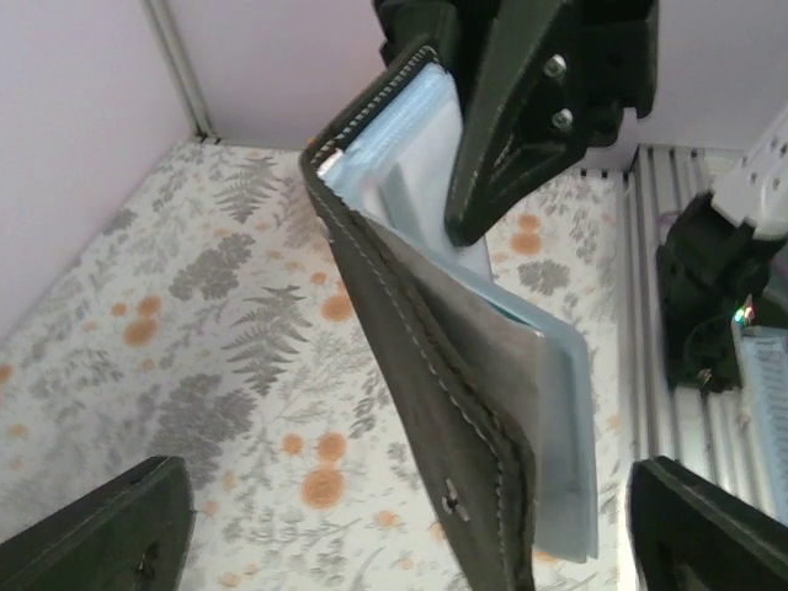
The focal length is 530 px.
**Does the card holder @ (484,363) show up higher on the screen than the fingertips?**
Yes.

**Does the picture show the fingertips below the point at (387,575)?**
No.

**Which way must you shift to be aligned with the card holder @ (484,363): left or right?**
Right.

